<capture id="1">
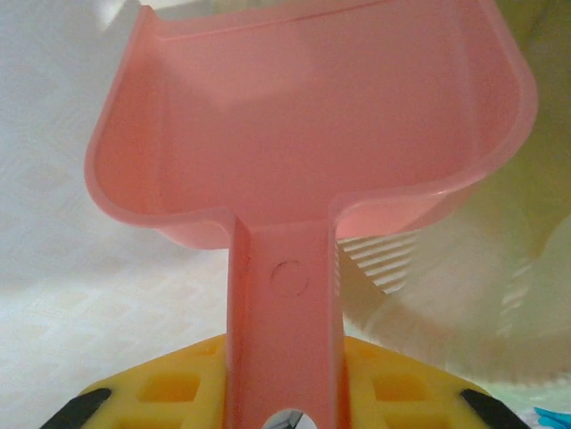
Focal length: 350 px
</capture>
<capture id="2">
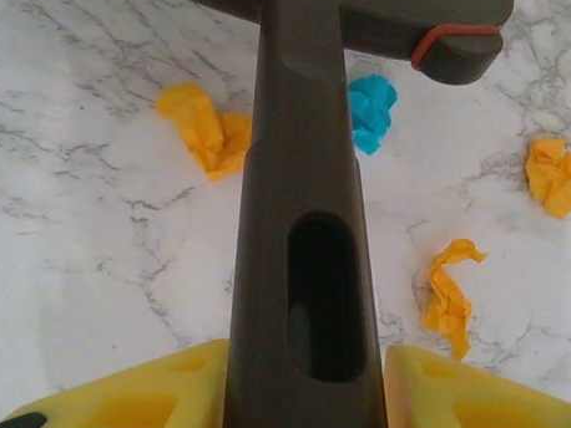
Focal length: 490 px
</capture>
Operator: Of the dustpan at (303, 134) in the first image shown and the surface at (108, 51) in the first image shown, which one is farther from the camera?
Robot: The surface at (108, 51) in the first image shown sits farther back.
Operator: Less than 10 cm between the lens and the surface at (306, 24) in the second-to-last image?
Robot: Nope.
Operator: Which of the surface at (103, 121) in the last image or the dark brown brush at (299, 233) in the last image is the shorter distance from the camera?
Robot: The dark brown brush at (299, 233) in the last image is the nearer one.
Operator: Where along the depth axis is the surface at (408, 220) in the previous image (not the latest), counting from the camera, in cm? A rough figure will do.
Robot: I'd say 9 cm.
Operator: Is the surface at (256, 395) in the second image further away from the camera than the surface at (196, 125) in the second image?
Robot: Nope.
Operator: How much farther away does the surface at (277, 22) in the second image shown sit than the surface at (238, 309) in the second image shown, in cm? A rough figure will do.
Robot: Depth difference is 3 cm.
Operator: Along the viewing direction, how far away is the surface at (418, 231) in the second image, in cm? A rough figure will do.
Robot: 26 cm.
